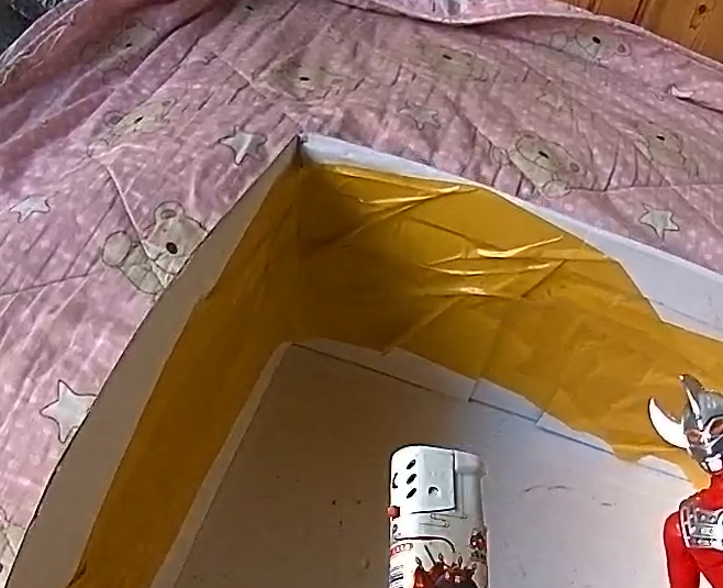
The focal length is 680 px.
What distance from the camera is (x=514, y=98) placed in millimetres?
496

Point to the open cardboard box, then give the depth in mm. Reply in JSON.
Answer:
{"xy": [175, 409], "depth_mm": 210}

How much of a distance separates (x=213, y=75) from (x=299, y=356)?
0.252 metres

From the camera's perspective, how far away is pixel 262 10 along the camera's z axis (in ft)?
1.818

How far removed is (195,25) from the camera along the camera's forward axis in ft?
1.700

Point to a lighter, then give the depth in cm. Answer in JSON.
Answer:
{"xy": [438, 585], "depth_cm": 11.3}

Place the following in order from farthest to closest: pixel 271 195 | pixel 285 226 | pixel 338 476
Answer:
pixel 338 476 > pixel 285 226 > pixel 271 195

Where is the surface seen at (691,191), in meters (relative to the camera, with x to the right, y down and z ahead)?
(0.247, -0.089, 0.471)

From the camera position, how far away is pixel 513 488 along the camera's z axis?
0.286 m

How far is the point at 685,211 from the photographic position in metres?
0.450

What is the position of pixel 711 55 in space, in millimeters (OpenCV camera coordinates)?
(312, -241, 546)

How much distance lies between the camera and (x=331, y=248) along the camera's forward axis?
27.6cm

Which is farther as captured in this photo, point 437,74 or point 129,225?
point 437,74

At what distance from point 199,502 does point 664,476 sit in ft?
0.722

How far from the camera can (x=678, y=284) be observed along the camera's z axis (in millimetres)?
230

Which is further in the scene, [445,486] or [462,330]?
[462,330]

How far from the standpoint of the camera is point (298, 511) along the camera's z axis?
0.878 ft

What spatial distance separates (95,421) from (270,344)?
138 mm

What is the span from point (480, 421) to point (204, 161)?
220 mm
